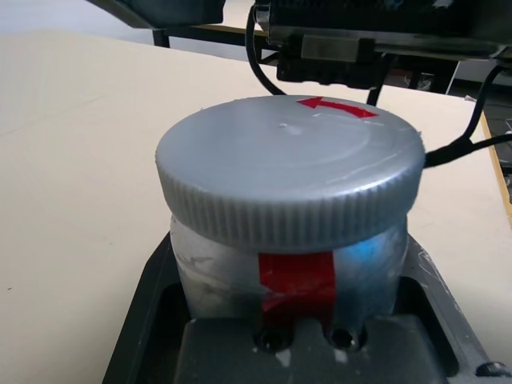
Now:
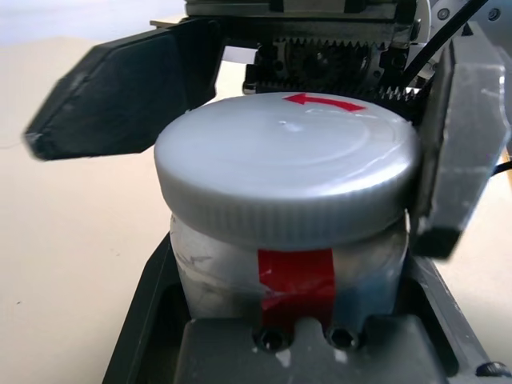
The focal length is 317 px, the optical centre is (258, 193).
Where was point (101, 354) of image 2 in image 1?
[101, 325]
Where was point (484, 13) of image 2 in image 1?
out of view
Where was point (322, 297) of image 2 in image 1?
on the gripper
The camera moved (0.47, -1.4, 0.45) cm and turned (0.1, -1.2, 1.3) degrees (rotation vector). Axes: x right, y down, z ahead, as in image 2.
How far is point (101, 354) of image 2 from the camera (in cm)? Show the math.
Match in image 1: (101, 325)
Lens distortion: small
Corrected for the turn = (101, 325) rotated by (-0.1, 1.2, -1.3) degrees = (112, 328)
Parallax in y = 328 − 354 = -26 px
Pixels from centre = 328 − 193 = 135 px
Depth = (focal length × move down − pixels from centre × move ahead) / parallax = (317 × (-1.4) − 135 × 0.45) / (-26) = (-443.8 − 60.75) / (-26) = -504.55 / (-26) = 19.4 cm
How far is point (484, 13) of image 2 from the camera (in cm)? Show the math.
Match in image 1: out of view, so can't triangulate
Estimated depth ≈ 14.7 cm
